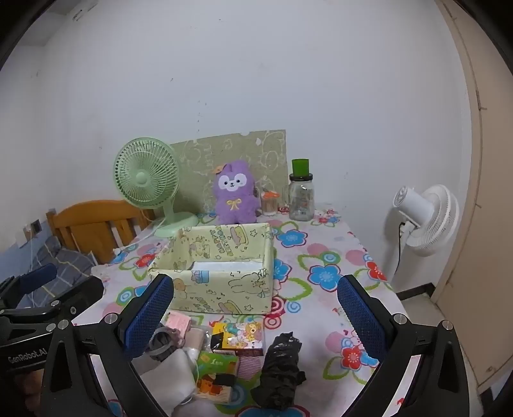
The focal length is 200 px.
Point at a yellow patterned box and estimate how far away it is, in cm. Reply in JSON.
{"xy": [237, 285], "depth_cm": 26.5}
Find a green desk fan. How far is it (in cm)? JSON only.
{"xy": [147, 173], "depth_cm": 46.5}
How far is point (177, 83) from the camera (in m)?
0.548
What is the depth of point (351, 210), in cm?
72.0
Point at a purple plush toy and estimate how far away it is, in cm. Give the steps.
Pixel: (234, 184)
Edges: (214, 195), (253, 190)
Apparent size = √((253 - 214)² + (195 - 190)²) = 39 px
Real size ≈ 12.4 cm
Distance = focal length × real size / apparent size = 200 × 12.4 / 39 = 63.6 cm
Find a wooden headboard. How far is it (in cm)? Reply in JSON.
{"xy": [89, 225], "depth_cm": 76.2}
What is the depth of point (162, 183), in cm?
49.5
